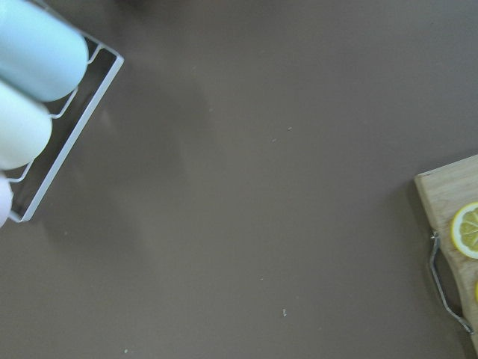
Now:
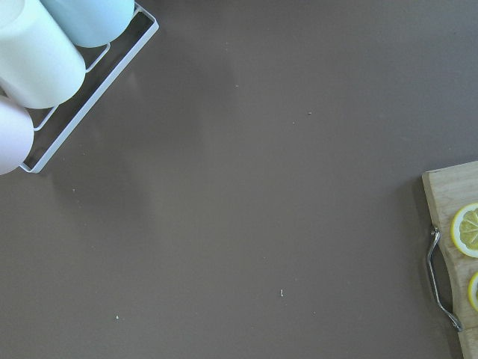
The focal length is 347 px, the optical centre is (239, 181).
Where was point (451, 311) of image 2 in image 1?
[461, 315]
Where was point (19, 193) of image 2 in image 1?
[14, 243]
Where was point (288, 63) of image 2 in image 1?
[261, 77]
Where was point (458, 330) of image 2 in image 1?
[470, 333]
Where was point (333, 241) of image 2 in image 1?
[329, 256]
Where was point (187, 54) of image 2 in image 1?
[157, 82]
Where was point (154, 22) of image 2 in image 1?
[118, 57]
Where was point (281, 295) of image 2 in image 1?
[284, 314]
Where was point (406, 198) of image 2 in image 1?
[401, 203]
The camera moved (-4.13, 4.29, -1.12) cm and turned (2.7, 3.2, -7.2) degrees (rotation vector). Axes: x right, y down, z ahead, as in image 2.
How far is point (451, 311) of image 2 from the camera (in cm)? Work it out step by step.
In image 1: (461, 315)
Lens distortion: small
Without the rotation = (461, 315) rotated by (-2.7, -3.2, 7.2) degrees = (420, 355)
Shift in y = 355 − 311 = 44 px
Pixels from centre = 355 − 181 = 174 px
Depth = (focal length × move down − pixels from centre × move ahead) / shift = (347 × 4.29 − 174 × (-1.12)) / 44 = (1488.63 − (-194.88)) / 44 = 1683.51 / 44 = 38.3 cm
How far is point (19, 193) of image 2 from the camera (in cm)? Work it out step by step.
In image 1: (14, 243)
Lens distortion: small
Without the rotation = (14, 243) rotated by (-2.7, -3.2, 7.2) degrees = (-24, 231)
Shift in x = -24 − 19 = -43 px
Pixels from centre = -24 − 239 = -263 px
Depth = (focal length × move right − pixels from centre × move ahead) / shift = (347 × (-4.13) − (-263) × (-1.12)) / (-43) = (-1433.11 − 294.56) / (-43) = -1727.67 / (-43) = 40.2 cm
